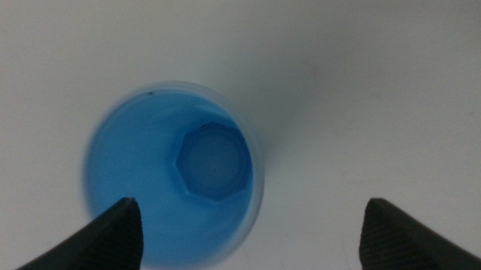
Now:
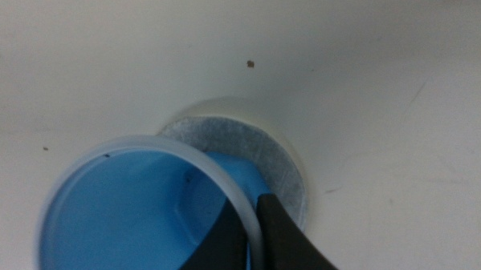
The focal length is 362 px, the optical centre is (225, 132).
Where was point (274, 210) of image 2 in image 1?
on the gripper
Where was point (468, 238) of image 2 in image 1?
out of view
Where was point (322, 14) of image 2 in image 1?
out of view
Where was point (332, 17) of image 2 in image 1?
out of view
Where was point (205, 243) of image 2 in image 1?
on the gripper
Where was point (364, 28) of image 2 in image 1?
out of view
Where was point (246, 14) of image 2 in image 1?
out of view
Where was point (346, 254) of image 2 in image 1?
out of view
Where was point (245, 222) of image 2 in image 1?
on the gripper
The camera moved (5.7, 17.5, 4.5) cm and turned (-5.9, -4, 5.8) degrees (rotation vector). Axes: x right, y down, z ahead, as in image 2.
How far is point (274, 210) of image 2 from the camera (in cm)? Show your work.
In image 1: it moves with the camera, so can't triangulate
Estimated depth: about 10.5 cm
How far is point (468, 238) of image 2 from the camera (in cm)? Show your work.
In image 1: out of view, so can't triangulate
Estimated depth: about 15.1 cm
